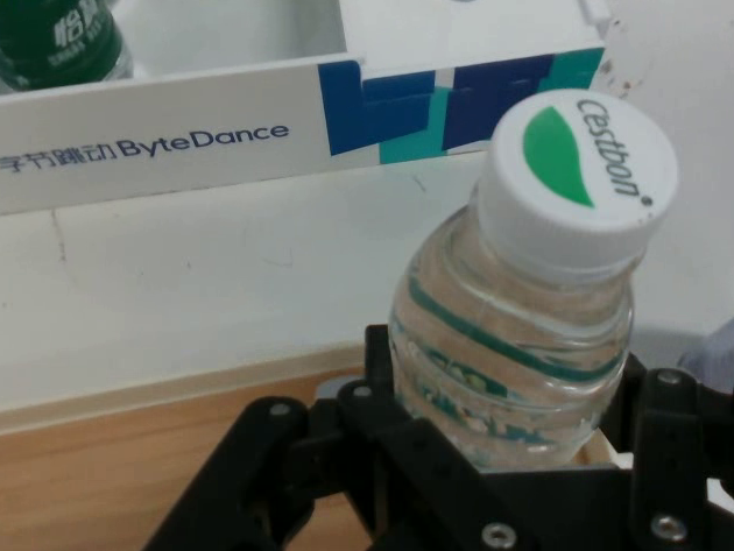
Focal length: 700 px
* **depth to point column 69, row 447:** 28.2 centimeters
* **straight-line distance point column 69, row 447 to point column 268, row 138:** 15.2 centimeters
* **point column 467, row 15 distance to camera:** 30.1 centimeters
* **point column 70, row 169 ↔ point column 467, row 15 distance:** 18.4 centimeters
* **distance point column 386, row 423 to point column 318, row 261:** 19.2 centimeters
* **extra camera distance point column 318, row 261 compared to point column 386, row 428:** 19.4 centimeters
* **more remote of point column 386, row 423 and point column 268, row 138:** Point column 268, row 138
